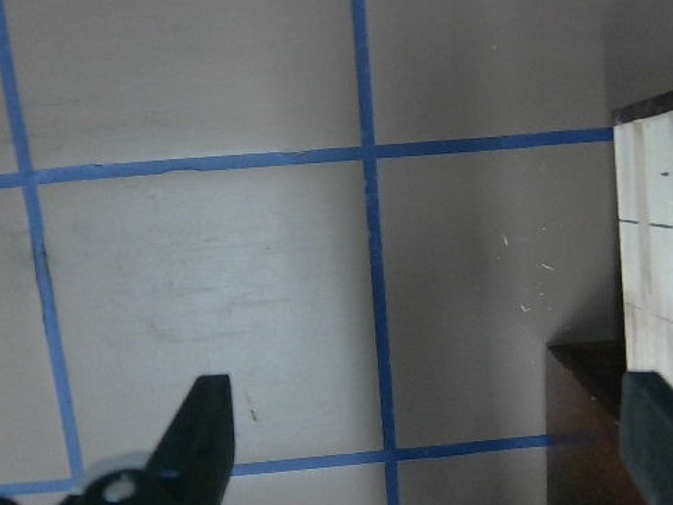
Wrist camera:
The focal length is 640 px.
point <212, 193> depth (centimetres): 42.2
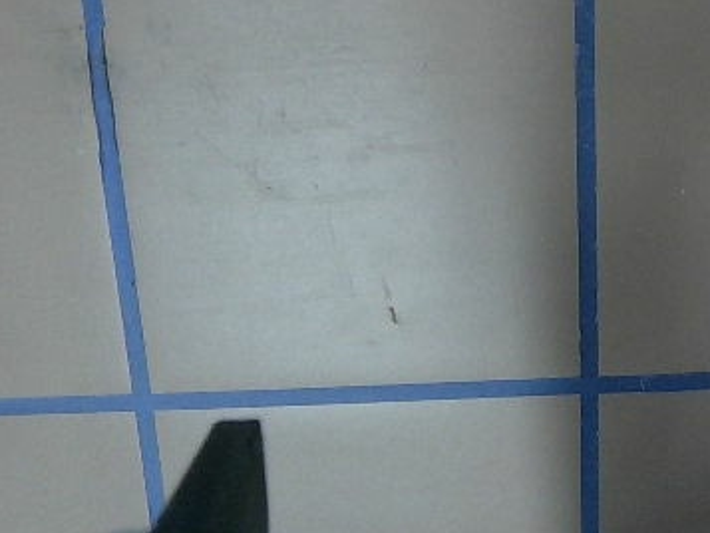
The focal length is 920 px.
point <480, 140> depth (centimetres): 41.5
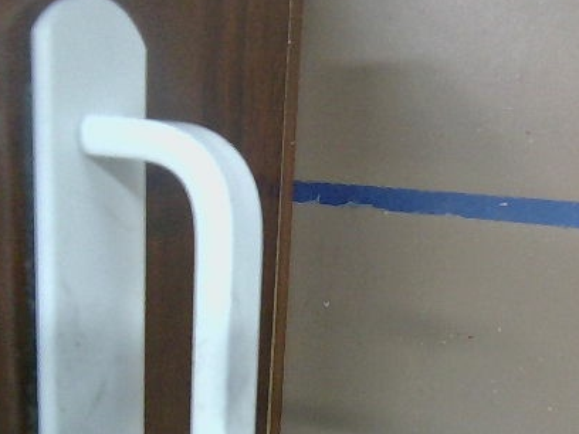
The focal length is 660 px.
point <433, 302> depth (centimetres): 26.6
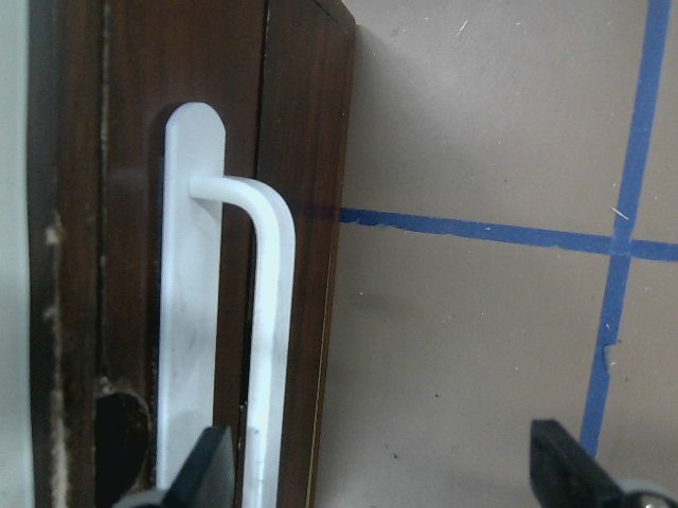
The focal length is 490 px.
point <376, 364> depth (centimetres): 31.4
